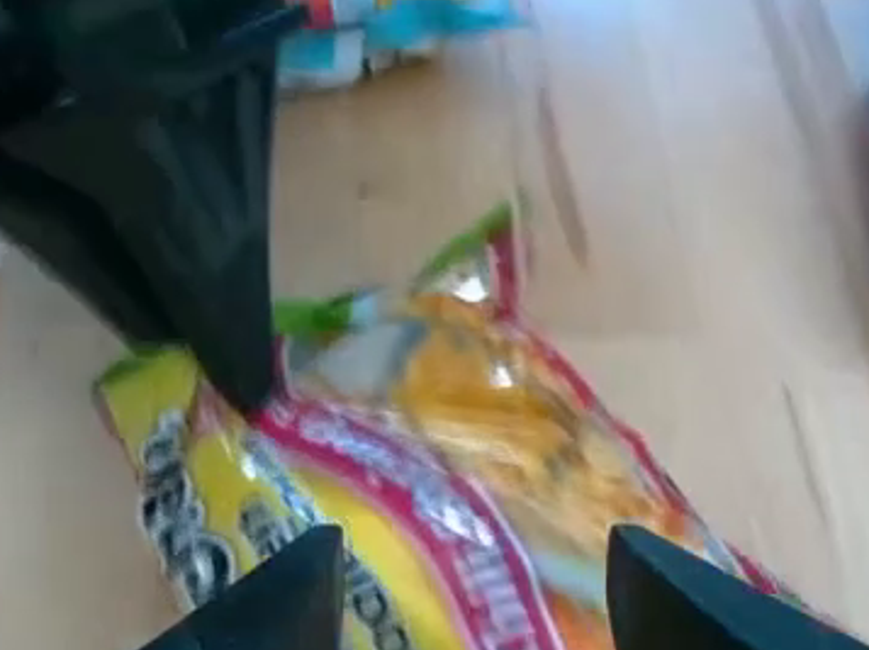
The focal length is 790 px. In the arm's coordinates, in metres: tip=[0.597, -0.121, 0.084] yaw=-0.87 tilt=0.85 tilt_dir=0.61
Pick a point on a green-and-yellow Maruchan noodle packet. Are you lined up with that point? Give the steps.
Green-and-yellow Maruchan noodle packet: pixel (436, 441)
Spot straight below the gripper: (432, 625)
Error right in the image ≈ 0.002 m
Error up in the image ≈ 0.039 m
Image right, in the arm's axes = (cos(yaw), sin(yaw)) = (cos(-0.87), sin(-0.87)) = (0.645, -0.764)
Image up, in the arm's axes = (-sin(yaw), cos(yaw)) = (0.764, 0.645)
Move = error right × image right + error up × image up = 0.002 × (0.645, -0.764) + 0.039 × (0.764, 0.645) = (0.031, 0.024) m
New position = tip + move = (0.597, -0.121) + (0.031, 0.024) = (0.628, -0.097) m
Distance to move = √(0.031² + 0.024²) = 0.039 m
Lined up (within 0.02 m)? 0.039 ≥ 0.02, so no
